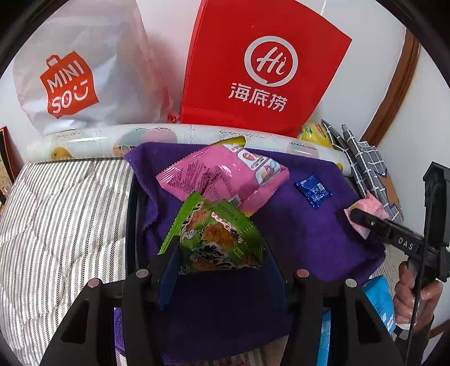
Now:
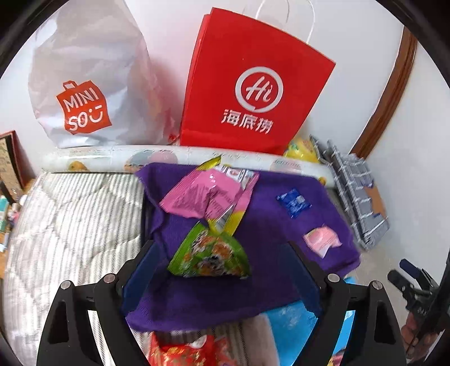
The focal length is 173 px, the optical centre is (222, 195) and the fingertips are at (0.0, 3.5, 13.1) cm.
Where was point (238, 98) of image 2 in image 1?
[247, 69]
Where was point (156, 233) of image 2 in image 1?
[150, 230]
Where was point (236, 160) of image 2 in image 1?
[247, 140]
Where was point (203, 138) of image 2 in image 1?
[208, 117]
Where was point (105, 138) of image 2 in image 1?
[92, 119]
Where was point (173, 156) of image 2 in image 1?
[171, 135]
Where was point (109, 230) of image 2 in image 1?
[93, 227]
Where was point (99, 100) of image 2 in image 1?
[85, 74]
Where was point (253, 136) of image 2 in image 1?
[265, 114]
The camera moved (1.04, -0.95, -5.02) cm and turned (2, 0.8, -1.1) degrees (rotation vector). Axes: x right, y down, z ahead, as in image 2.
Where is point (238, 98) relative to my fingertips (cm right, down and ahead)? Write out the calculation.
Same point in image 1: (247, 69)
Lens distortion: too large to triangulate
Depth: about 25.3 cm
Right of the camera: about 2.6 cm
Down from the camera: about -16.1 cm
Offset = (right, down, depth) - fingertips = (2.6, -16.1, 25.3) - (0.0, 3.5, 13.1) = (2.6, -19.6, 12.2) cm
Is that point where the fingertips would close? no
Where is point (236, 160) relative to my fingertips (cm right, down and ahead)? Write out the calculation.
Same point in image 1: (247, 140)
Lens distortion: too large to triangulate
Depth: about 28.1 cm
Right of the camera = (x - centre x) * depth / focal length = (236 - 222) * 28.1 / 173 = 2.3 cm
Down from the camera = (y - centre y) * depth / focal length = (160 - 195) * 28.1 / 173 = -5.7 cm
Offset = (right, down, depth) - fingertips = (2.3, -5.7, 28.1) - (0.0, 3.5, 13.1) = (2.3, -9.2, 15.0) cm
Is that point where the fingertips would close? no
